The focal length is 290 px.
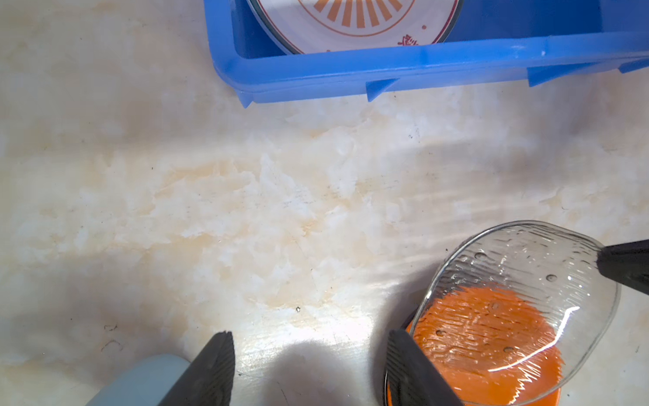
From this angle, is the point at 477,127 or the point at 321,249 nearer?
the point at 321,249

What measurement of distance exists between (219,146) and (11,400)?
0.752ft

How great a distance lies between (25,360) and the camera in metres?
0.208

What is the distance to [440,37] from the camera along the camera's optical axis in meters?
0.229

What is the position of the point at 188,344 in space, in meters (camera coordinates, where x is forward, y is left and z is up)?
(0.231, 0.108, -0.103)

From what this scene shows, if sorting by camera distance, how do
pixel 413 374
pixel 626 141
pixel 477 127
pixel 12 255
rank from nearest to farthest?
pixel 413 374, pixel 12 255, pixel 477 127, pixel 626 141

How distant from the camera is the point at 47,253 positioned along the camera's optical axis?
0.206 meters

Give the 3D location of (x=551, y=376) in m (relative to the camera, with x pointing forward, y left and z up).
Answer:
(0.273, -0.193, -0.138)

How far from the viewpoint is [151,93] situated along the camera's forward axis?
0.214 m

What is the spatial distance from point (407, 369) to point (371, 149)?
7.54 inches

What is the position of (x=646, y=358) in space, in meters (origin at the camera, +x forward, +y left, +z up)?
(0.324, -0.320, -0.144)

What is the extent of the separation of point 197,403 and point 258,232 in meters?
0.172

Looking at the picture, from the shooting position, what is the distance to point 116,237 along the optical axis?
0.707 ft

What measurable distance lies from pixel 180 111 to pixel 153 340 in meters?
0.167

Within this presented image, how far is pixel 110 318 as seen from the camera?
0.218 m

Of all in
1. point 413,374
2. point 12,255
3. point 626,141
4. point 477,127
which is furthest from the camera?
point 626,141

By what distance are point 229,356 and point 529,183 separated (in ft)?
0.980

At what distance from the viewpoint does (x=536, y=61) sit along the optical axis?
170mm

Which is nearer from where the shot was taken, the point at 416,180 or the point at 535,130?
the point at 416,180

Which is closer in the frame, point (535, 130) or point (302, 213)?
point (302, 213)

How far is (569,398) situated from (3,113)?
1.746ft

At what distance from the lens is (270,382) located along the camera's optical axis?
24.6cm

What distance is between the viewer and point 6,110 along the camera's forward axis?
0.637ft
